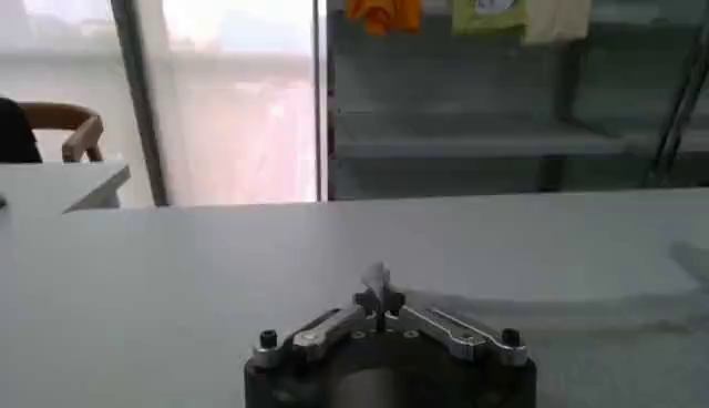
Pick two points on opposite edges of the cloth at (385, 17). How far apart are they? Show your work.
Actual size ≈ 17.5 cm
Endpoints: (348, 17), (420, 17)
Size in pixels = 420 − 348 = 72 px
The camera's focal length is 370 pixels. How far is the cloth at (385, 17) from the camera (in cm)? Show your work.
Distance = focal length × actual size ÷ size in pixels = 370 × 17.5 ÷ 72 = 89.9 cm
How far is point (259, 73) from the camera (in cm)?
143.6
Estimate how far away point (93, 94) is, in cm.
143.8
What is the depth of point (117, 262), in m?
0.350
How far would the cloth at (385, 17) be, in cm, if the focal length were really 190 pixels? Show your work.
Distance = focal length × actual size ÷ size in pixels = 190 × 17.5 ÷ 72 = 46.2 cm
